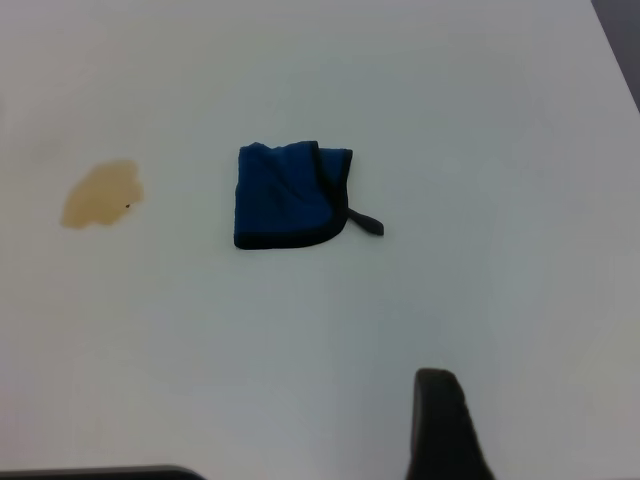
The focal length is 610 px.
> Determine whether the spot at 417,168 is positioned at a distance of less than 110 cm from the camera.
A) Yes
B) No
A
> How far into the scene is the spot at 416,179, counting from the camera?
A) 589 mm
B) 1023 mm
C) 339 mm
A
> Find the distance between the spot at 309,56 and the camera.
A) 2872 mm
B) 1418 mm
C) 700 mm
C
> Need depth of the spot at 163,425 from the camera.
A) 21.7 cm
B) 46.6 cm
B
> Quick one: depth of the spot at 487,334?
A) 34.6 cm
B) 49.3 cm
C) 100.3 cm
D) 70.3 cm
B
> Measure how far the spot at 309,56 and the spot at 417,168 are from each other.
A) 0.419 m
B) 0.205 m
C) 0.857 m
B
